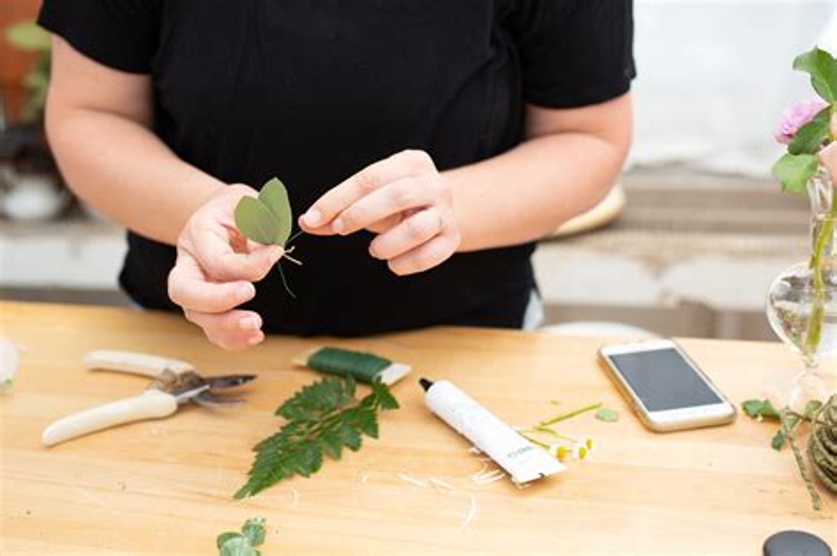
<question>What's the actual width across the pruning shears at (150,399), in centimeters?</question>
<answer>Around 5.5 centimeters across.</answer>
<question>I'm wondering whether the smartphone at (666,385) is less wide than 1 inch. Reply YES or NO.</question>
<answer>NO.</answer>
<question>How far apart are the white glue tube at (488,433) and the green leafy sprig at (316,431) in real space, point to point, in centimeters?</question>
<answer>About 13.6 centimeters apart.</answer>
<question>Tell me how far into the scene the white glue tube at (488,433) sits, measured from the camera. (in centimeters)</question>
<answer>It's 118.2 centimeters away.</answer>
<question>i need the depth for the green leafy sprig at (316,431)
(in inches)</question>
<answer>47.8 inches.</answer>
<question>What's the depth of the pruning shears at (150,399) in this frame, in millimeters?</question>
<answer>I'd say 1243 millimeters.</answer>
